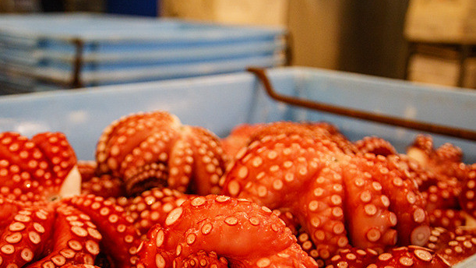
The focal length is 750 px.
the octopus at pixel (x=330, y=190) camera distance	96 centimetres.
